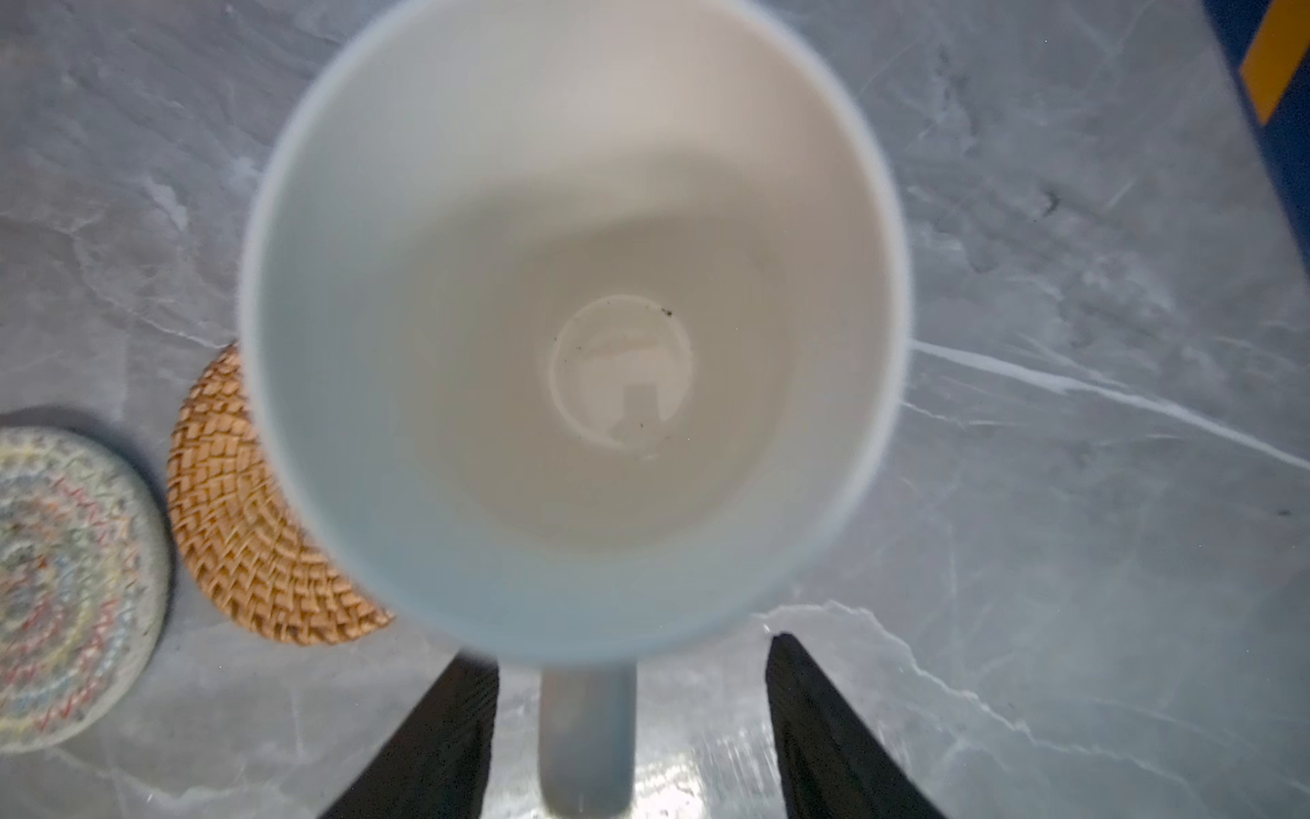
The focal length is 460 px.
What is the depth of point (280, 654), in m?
0.165
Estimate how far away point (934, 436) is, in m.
0.160
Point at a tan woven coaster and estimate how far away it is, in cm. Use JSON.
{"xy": [248, 524], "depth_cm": 16.2}
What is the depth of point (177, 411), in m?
0.170
